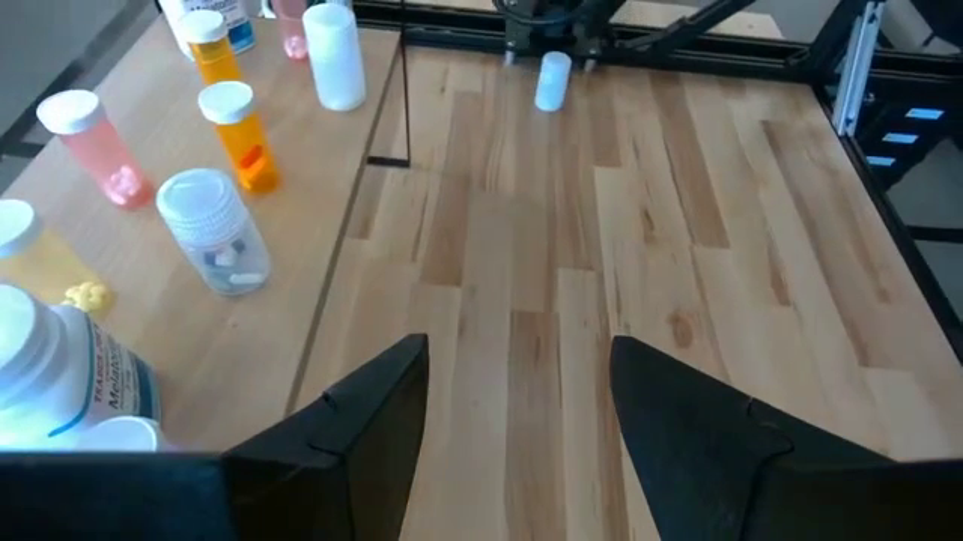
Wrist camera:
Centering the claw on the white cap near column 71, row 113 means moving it 8.5 inches left and 1.9 inches up.
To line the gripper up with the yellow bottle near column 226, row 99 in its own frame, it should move 5.8 inches left and 2.2 inches up.
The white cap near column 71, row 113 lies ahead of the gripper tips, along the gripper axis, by 6.1 inches.
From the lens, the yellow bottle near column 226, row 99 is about 10.1 inches away.
